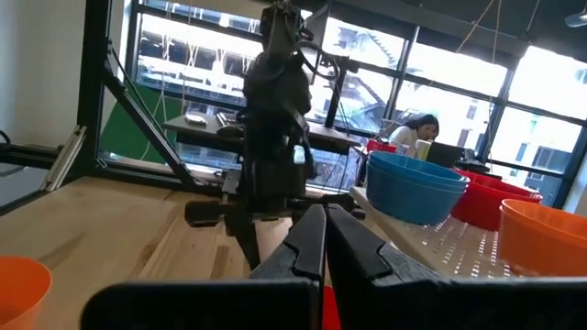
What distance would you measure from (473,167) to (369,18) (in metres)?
1.983

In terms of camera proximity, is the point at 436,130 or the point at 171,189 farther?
the point at 436,130

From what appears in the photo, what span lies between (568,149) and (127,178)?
5012 mm

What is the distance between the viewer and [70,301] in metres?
0.315

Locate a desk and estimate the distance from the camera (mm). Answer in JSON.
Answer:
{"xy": [323, 138], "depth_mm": 1236}

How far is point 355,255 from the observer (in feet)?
0.224

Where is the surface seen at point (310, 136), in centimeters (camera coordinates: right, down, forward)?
(4.8, -12.1, 122.9)

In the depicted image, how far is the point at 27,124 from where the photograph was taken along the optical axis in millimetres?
2393

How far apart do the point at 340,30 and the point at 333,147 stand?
8.417ft

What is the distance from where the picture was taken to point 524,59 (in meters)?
3.564

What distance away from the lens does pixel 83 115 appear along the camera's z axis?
61.8 cm

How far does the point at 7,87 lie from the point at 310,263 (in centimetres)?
323.2

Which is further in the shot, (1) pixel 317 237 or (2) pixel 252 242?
(2) pixel 252 242

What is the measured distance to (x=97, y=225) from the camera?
18.42 inches

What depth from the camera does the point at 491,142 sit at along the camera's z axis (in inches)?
145.13

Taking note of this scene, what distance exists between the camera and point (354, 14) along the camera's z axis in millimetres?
3360

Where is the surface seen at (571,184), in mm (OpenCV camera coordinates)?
(3708, 263, 4006)

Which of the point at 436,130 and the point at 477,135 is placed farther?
the point at 477,135
